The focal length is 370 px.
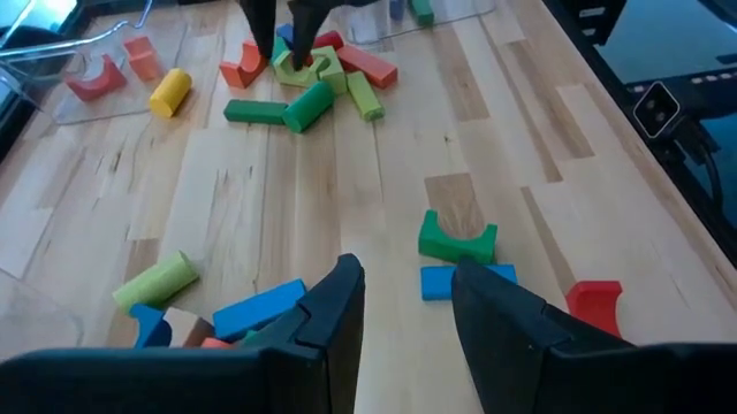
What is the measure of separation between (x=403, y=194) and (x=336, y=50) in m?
0.246

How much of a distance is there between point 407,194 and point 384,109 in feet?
0.388

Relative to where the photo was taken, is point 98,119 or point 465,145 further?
point 98,119

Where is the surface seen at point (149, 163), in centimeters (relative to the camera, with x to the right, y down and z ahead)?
(-25.5, -5.3, 42.3)

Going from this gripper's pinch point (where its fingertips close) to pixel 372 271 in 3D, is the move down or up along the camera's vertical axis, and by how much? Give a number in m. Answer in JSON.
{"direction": "down", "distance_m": 0.035}

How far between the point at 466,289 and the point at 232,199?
1.118 ft

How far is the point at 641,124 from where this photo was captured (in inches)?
14.87

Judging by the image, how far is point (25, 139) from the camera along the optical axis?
46.3cm

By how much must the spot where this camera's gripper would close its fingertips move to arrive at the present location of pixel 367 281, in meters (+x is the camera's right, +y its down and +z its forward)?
(-0.014, 0.042, 0.212)

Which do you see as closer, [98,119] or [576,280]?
[576,280]

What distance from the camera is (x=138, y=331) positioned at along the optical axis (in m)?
0.312

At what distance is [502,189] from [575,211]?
6.7cm

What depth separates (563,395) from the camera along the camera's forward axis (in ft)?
0.174

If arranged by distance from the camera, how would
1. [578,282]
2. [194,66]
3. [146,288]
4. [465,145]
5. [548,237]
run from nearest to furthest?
[578,282] → [146,288] → [548,237] → [465,145] → [194,66]

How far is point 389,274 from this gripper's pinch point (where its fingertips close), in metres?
0.217

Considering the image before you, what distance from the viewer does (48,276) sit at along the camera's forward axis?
0.349m

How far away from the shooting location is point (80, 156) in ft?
1.438

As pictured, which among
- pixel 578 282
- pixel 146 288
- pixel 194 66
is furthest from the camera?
pixel 194 66

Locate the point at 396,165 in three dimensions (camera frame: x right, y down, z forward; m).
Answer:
(0.026, -0.048, 0.392)

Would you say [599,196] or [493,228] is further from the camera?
[599,196]

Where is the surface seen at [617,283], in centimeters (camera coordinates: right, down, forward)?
(18.1, 5.4, 27.2)

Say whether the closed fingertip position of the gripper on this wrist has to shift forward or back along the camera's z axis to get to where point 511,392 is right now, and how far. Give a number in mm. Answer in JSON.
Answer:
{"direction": "back", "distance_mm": 41}

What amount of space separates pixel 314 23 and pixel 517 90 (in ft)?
0.811

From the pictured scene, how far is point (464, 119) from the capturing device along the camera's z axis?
1.385 ft

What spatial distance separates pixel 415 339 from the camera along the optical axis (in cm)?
29.1

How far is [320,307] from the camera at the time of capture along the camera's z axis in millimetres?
73

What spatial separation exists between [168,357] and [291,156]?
1.275ft
